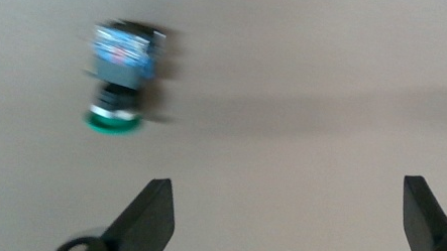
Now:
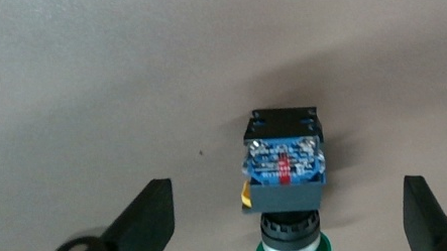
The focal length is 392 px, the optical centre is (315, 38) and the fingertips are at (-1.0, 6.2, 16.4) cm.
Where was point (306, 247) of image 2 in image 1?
[119, 111]
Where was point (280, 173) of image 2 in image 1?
[114, 55]
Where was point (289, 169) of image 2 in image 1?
[121, 55]
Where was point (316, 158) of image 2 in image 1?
[142, 55]
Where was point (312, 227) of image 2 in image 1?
[128, 101]
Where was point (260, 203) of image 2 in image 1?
[99, 71]
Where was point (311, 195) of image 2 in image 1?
[130, 76]
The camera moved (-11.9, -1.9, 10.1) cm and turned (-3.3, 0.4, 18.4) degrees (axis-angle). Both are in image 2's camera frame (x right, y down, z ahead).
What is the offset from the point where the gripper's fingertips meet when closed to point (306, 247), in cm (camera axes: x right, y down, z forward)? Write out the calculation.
Match in image 1: (119, 111)
Lens distortion: small
Without the rotation = (119, 111) rotated by (3.3, -0.4, -18.4) degrees = (147, 146)
Parallax in x = 147 - 306 = -159 px
Pixels from centre = 147 - 315 = -168 px
Depth = (focal length * move right - pixels from centre * move ahead) / parallax = (392 * (-11.9) - (-168) * 10.1) / (-159) = (-4664.8 - (-1696.8)) / (-159) = -2968 / (-159) = 18.7 cm
Right of the camera = (x - centre x) * depth / focal length = (306 - 315) * 18.7 / 392 = -0.4 cm
Down from the camera = (y - centre y) * depth / focal length = (247 - 38) * 18.7 / 392 = 10.0 cm
From the fingertips = (right, down, depth) - fingertips = (-0.4, 10.0, 18.7) - (-1.0, 6.2, 16.4) = (0.6, 3.8, 2.3) cm
Between the fingers? no
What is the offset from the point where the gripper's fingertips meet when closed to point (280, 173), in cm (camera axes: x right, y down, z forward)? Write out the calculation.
Match in image 1: (114, 55)
Lens distortion: small
Without the rotation = (114, 55) rotated by (3.3, -0.4, -18.4) degrees = (124, 96)
Parallax in x = 124 - 280 = -156 px
Pixels from centre = 124 - 315 = -191 px
Depth = (focal length * move right - pixels from centre * move ahead) / parallax = (392 * (-11.9) - (-191) * 10.1) / (-156) = (-4664.8 - (-1929.1)) / (-156) = -2735.7 / (-156) = 17.5 cm
Right of the camera = (x - centre x) * depth / focal length = (280 - 315) * 17.5 / 392 = -1.6 cm
Down from the camera = (y - centre y) * depth / focal length = (173 - 38) * 17.5 / 392 = 6.0 cm
From the fingertips = (right, down, depth) - fingertips = (-1.6, 6.0, 17.5) - (-1.0, 6.2, 16.4) = (-0.6, -0.2, 1.1) cm
Between the fingers? maybe
